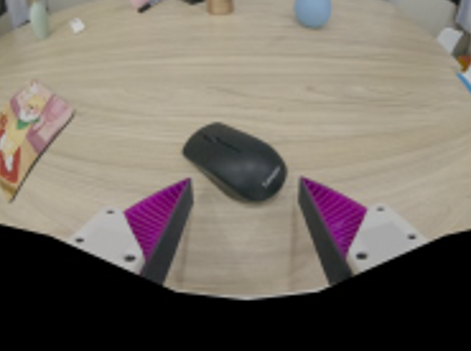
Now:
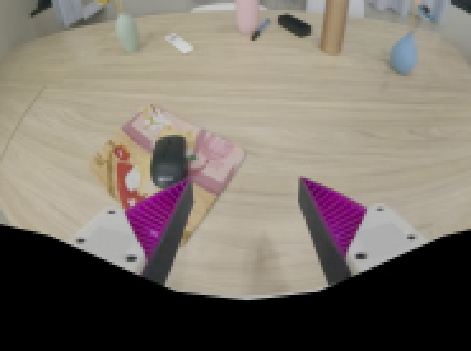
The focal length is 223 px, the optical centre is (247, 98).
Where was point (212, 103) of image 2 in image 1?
[72, 70]
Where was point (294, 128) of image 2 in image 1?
[131, 87]
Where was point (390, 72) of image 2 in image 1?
[294, 26]
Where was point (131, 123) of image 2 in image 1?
[15, 96]
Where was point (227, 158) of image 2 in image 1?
[58, 119]
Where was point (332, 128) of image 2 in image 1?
[178, 85]
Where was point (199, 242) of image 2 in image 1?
[22, 200]
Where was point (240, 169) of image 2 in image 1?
[64, 130]
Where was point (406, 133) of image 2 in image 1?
[299, 90]
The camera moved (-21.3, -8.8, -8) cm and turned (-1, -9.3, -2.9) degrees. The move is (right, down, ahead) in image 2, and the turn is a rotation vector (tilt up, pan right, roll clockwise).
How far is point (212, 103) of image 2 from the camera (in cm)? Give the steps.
Match in image 1: (72, 70)
Lens distortion: too large to triangulate
Depth ≈ 47.1 cm
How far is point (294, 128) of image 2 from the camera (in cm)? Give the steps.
Match in image 1: (131, 87)
Lens distortion: too large to triangulate
Depth ≈ 41.5 cm
